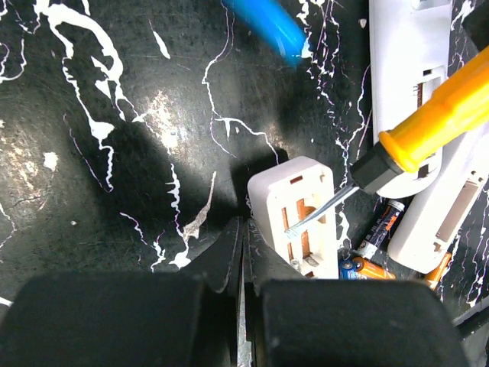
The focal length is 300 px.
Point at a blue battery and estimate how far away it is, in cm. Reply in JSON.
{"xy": [350, 271], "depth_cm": 19.3}
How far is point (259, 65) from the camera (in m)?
0.13
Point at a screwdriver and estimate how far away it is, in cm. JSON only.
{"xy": [455, 110], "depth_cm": 9.1}
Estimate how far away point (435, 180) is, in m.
0.20
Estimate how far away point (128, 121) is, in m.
0.12
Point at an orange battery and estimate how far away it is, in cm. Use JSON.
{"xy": [367, 269], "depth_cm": 19.8}
